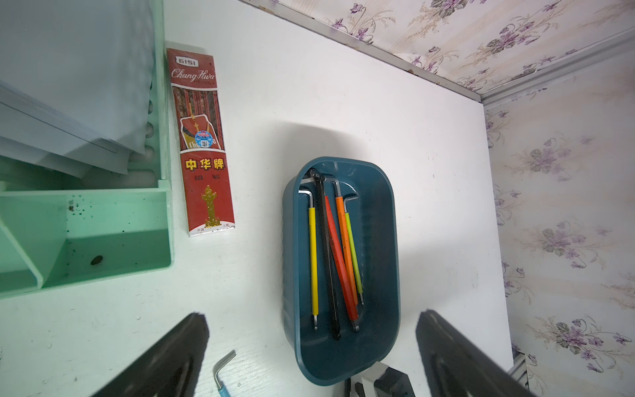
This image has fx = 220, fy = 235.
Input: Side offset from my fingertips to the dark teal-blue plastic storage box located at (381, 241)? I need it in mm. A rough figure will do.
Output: Close to 105 millimeters right.
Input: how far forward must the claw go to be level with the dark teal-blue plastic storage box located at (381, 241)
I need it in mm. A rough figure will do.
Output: The dark teal-blue plastic storage box located at (381, 241): 214 millimeters.
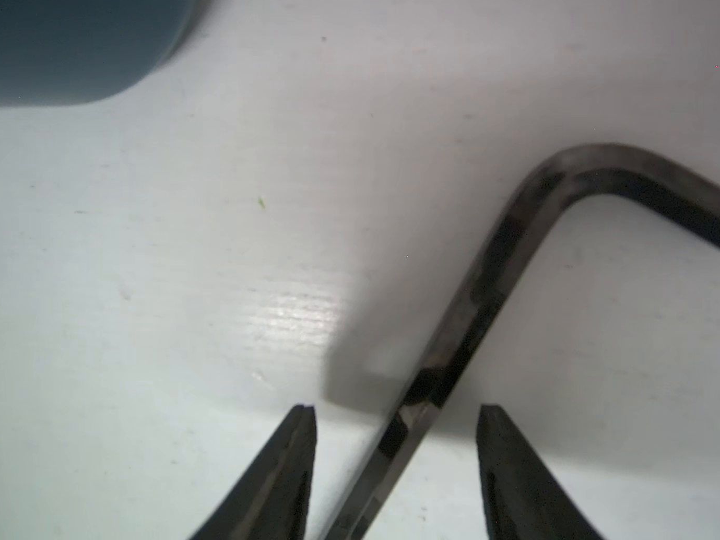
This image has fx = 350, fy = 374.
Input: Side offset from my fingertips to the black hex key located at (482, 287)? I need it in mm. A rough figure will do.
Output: Close to 24 millimeters right.
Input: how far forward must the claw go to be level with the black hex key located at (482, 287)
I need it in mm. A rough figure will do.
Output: The black hex key located at (482, 287): 11 millimeters.
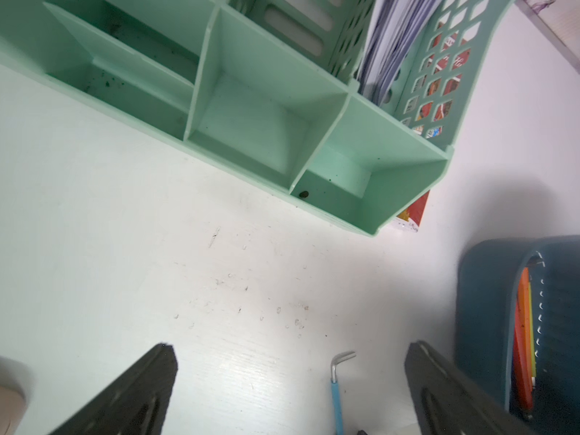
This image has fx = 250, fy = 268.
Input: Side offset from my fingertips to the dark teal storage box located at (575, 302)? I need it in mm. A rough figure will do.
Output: Close to 336 millimeters right.
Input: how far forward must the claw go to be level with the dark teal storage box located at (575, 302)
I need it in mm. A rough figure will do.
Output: The dark teal storage box located at (575, 302): 152 millimeters.
